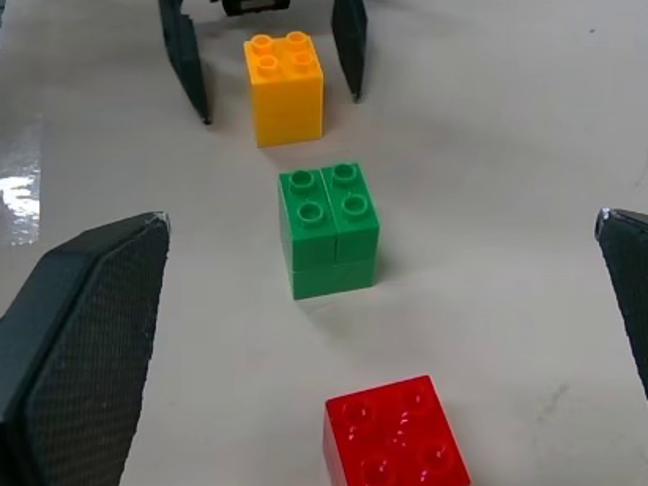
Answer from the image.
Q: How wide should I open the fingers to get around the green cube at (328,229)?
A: Probably around 3.3 cm.
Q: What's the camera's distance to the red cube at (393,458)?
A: I'd say 16.0 cm.
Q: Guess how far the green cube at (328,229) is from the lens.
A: It's 21.1 cm away.
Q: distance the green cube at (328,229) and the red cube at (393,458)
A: I'd say 7.6 cm.
